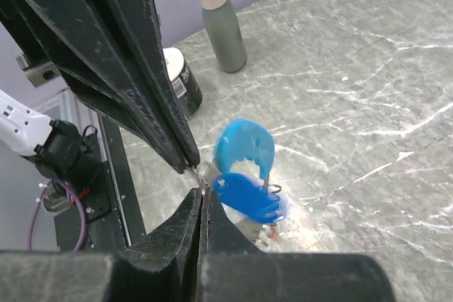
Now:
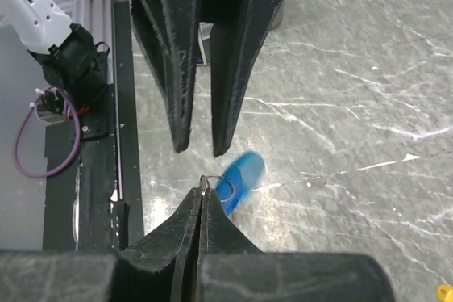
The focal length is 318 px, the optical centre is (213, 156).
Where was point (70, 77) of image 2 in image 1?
[63, 167]
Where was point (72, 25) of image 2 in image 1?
[51, 122]
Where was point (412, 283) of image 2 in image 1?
[443, 285]
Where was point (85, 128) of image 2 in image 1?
[88, 210]
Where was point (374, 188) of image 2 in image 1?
[376, 195]
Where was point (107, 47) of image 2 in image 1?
[95, 128]
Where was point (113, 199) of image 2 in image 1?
hidden
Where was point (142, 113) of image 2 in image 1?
[138, 181]
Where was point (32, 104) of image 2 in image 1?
[38, 199]
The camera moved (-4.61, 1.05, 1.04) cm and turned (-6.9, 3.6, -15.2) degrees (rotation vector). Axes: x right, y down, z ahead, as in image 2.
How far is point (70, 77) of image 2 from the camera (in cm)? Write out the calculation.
Same point in image 1: (63, 167)
Lens distortion: small
With the camera's turn undone = (63, 167) rotated by (6.9, -3.6, 15.2) degrees = (44, 85)
Parallax in x = 44 - 70 = -26 px
Pixels from centre = 44 - 213 = -169 px
Depth = (focal length * move right - pixels from centre * move ahead) / parallax = (318 * (-4.61) - (-169) * 1.04) / (-26) = (-1465.98 - (-175.76)) / (-26) = -1290.22 / (-26) = 49.6 cm
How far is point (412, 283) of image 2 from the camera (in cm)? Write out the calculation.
Same point in image 1: (443, 285)
Lens distortion: small
With the camera's turn undone = (443, 285) rotated by (6.9, -3.6, 15.2) degrees = (371, 286)
Parallax in x = 371 - 412 = -41 px
Pixels from centre = 371 - 213 = 158 px
Depth = (focal length * move right - pixels from centre * move ahead) / parallax = (318 * (-4.61) - 158 * 1.04) / (-41) = (-1465.98 - 164.32) / (-41) = -1630.3 / (-41) = 39.8 cm
